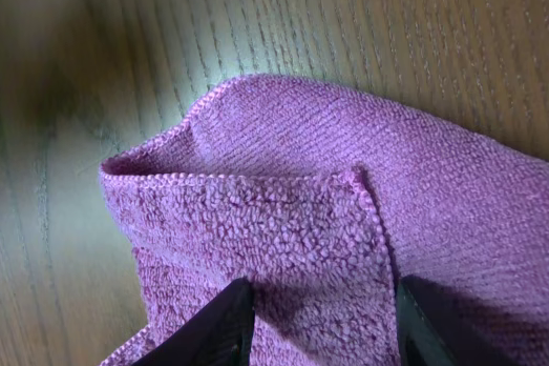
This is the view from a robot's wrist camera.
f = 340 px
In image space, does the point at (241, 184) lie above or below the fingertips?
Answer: above
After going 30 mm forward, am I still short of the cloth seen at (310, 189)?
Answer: no
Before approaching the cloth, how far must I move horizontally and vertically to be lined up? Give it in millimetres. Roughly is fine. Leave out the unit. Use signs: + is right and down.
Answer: (-3, -28)
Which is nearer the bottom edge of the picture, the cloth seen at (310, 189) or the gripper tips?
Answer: the gripper tips
